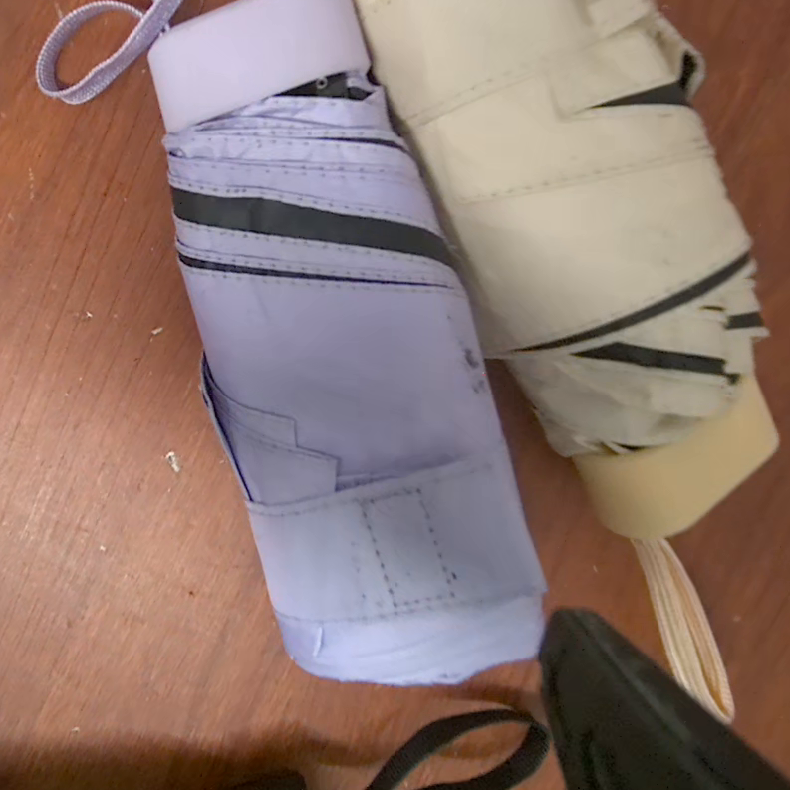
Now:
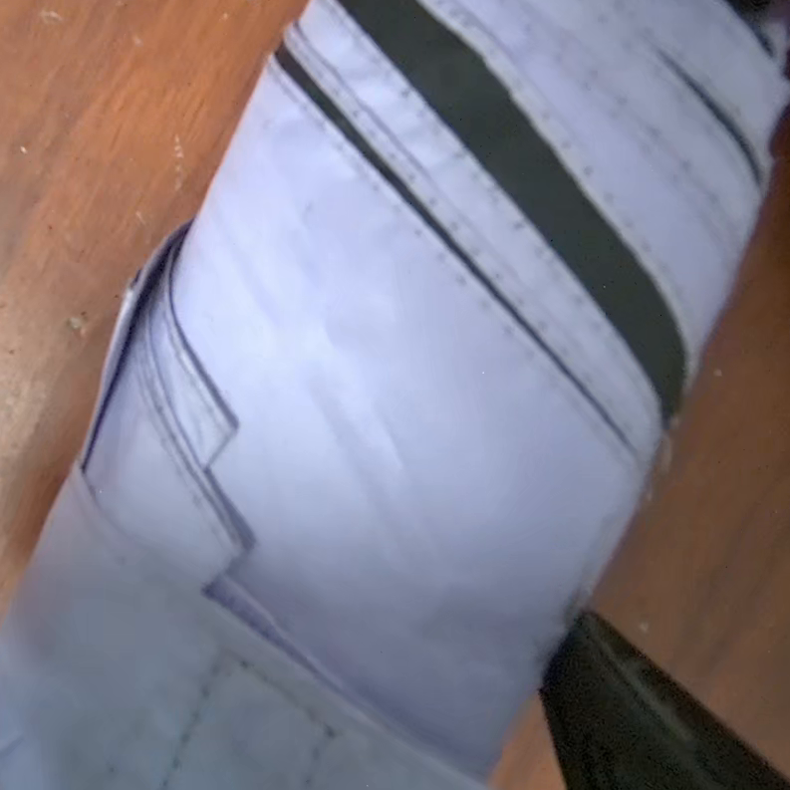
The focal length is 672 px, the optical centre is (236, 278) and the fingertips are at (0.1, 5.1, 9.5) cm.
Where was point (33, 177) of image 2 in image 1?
out of view
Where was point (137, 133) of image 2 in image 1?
[6, 167]
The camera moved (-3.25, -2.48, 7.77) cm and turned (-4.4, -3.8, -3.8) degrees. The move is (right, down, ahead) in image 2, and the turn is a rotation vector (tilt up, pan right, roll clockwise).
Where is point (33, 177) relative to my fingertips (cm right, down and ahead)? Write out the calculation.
In image 1: out of view, so can't triangulate
Depth by eye ≈ 11.1 cm
Right of the camera ≈ -3.3 cm
Down from the camera ≈ -1.5 cm
From the fingertips = (right, down, depth) - fingertips = (-3.3, -1.5, 11.1) - (0.1, 5.1, 9.5) = (-3.4, -6.6, 1.6) cm
Between the fingers? no
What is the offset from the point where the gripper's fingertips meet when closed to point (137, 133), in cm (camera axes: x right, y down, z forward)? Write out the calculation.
In image 1: (6, 167)
Lens distortion: small
With the camera's turn undone = (6, 167) rotated by (4.4, 3.8, 3.8) degrees = (61, 102)
Disparity in x = 61 - 137 = -76 px
Pixels from centre = 61 - 236 = -175 px
Depth = (focal length × move right - pixels from centre × move ahead) / disparity = (672 × (-3.25) - (-175) × 7.77) / (-76) = (-2184 - (-1359.75)) / (-76) = -824.25 / (-76) = 10.8 cm
Right of the camera = (x - centre x) × depth / focal length = (137 - 236) × 10.8 / 672 = -1.6 cm
Down from the camera = (y - centre y) × depth / focal length = (133 - 278) × 10.8 / 672 = -2.3 cm
From the fingertips = (right, down, depth) - fingertips = (-1.6, -2.3, 10.8) - (0.1, 5.1, 9.5) = (-1.7, -7.4, 1.3) cm
Between the fingers? no
